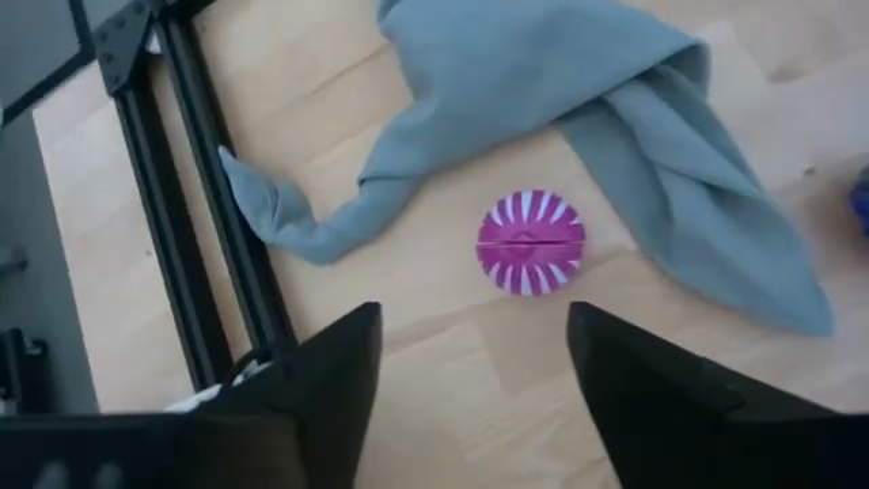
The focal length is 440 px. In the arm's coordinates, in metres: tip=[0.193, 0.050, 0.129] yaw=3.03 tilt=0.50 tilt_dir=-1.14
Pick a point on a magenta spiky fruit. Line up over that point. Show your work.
Magenta spiky fruit: at (531, 242)
Spot straight below the gripper: (527, 301)
Gap right in the image ≈ 0.006 m
Gap up in the image ≈ 0.029 m
Image right, in the arm's axes = (cos(yaw), sin(yaw)) = (cos(3.03), sin(3.03)) = (-0.994, 0.111)
Image up, in the arm's axes = (-sin(yaw), cos(yaw)) = (-0.111, -0.994)
Move = gap right · image right + gap up · image up = 0.006 · (-0.994, 0.111) + 0.029 · (-0.111, -0.994) = (-0.009, -0.028) m
New position = tip + move = (0.193, 0.050) + (-0.009, -0.028) = (0.184, 0.022) m
Length of the move = √((-0.009)² + (-0.028)²) = 0.029 m
Lined up before moving (within 0.02 m)? 0.029 ≥ 0.02, so no
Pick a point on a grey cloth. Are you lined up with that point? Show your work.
Grey cloth: at (596, 95)
Spot straight below the gripper: (527, 301)
Gap right in the image ≈ 0.039 m
Gap up in the image ≈ 0.104 m
Image right, in the arm's axes = (cos(yaw), sin(yaw)) = (cos(3.03), sin(3.03)) = (-0.994, 0.111)
Image up, in the arm's axes = (-sin(yaw), cos(yaw)) = (-0.111, -0.994)
Move = gap right · image right + gap up · image up = 0.039 · (-0.994, 0.111) + 0.104 · (-0.111, -0.994) = (-0.050, -0.099) m
New position = tip + move = (0.193, 0.050) + (-0.050, -0.099) = (0.143, -0.049) m
Length of the move = √((-0.050)² + (-0.099)²) = 0.111 m
Lined up (within 0.02 m)? 0.111 ≥ 0.02, so no
